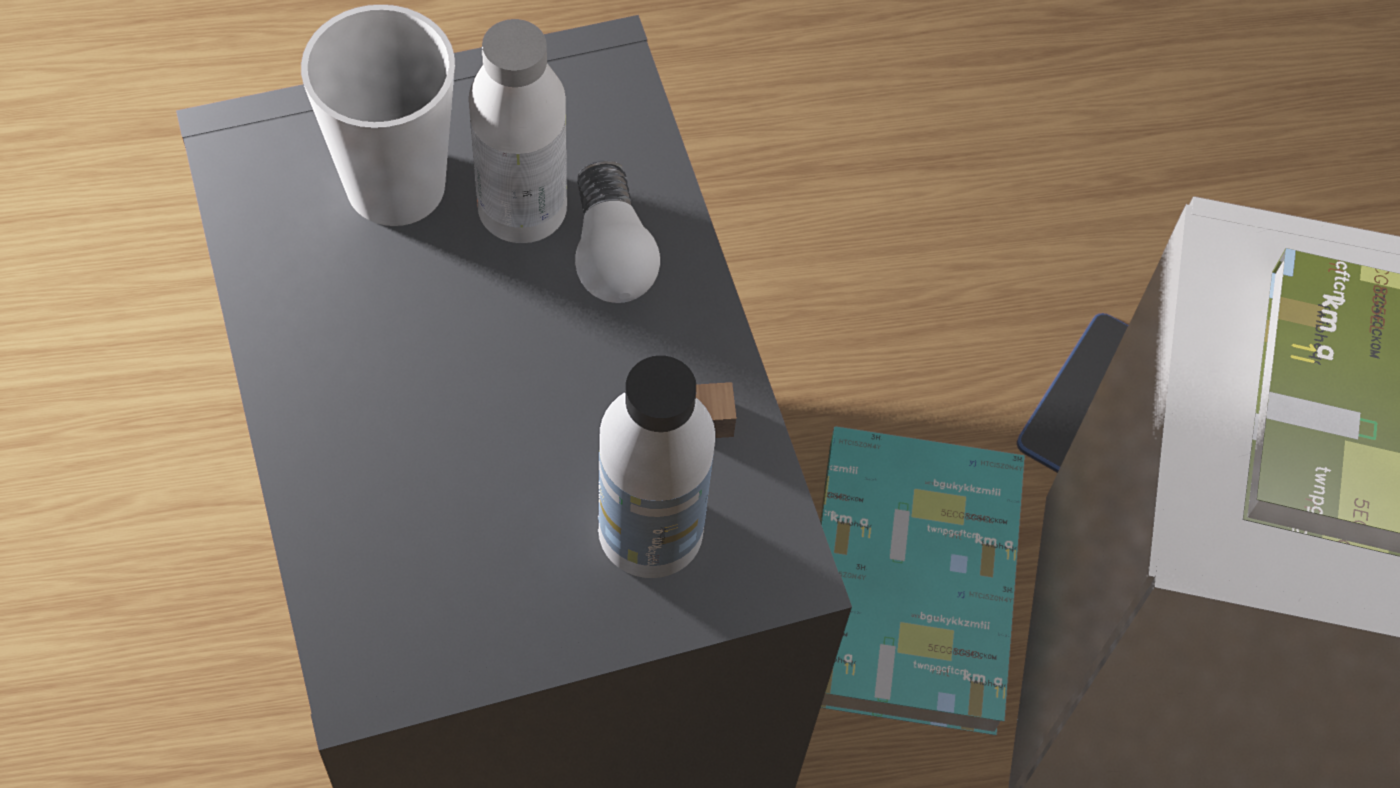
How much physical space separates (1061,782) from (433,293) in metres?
0.56

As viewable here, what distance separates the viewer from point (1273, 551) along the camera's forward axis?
103.7 centimetres

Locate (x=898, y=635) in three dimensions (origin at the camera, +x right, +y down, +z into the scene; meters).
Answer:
(0.138, 0.168, 1.392)

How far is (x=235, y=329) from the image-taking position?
39.66 inches

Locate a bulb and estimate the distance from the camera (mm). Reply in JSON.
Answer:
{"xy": [613, 237], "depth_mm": 994}

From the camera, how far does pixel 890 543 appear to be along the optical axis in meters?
1.43

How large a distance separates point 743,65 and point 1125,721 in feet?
2.28

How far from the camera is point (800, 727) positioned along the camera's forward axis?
1.10 m

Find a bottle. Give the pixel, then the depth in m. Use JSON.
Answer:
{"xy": [518, 135], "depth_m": 0.956}

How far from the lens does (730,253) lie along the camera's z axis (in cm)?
156.9

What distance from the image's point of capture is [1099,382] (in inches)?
59.90

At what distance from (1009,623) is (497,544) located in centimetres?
54.9

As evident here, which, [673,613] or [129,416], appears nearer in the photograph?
[673,613]

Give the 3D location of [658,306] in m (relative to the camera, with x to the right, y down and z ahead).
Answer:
(-0.021, -0.045, 1.026)

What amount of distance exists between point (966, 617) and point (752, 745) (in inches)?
13.31

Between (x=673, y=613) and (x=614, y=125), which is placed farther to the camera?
(x=614, y=125)

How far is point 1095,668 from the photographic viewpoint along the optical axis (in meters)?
1.15

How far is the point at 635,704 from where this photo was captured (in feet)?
3.23

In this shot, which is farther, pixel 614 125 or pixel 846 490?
pixel 846 490
